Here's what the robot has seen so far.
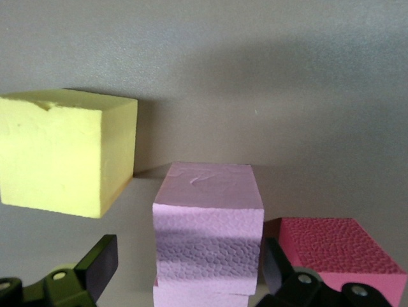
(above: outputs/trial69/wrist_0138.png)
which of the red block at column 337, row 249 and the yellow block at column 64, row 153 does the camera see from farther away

red block

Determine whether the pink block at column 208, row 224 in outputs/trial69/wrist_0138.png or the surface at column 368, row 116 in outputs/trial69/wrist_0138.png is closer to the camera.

pink block at column 208, row 224 in outputs/trial69/wrist_0138.png

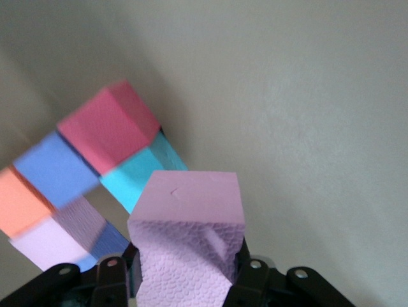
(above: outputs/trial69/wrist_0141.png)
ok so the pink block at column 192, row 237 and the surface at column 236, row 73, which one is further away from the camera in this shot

surface at column 236, row 73

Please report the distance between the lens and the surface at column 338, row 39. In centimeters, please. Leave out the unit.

24.2

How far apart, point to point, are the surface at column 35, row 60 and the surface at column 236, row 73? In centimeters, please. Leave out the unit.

20.5

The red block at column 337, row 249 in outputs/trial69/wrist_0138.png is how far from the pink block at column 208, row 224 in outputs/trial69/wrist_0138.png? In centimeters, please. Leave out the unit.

9.6

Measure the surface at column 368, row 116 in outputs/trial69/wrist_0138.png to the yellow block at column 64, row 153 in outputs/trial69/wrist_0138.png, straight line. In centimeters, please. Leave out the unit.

19.7

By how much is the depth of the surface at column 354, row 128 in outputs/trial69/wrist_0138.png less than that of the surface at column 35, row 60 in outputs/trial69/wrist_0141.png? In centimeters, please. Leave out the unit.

7.2

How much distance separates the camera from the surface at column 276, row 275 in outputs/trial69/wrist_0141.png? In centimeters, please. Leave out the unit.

11.5

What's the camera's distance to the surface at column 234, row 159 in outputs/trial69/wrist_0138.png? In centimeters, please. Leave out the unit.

18.9

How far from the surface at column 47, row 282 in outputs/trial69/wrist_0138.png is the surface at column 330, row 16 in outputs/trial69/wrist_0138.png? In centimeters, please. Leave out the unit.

20.8

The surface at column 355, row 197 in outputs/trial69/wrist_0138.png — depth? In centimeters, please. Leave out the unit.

19.4

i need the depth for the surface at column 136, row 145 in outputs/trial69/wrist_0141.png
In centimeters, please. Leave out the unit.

22.2

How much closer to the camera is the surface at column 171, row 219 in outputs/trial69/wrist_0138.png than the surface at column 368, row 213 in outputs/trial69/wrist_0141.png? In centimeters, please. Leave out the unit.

18.6

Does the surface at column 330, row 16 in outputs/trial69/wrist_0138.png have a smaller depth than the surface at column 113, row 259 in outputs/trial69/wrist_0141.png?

No.

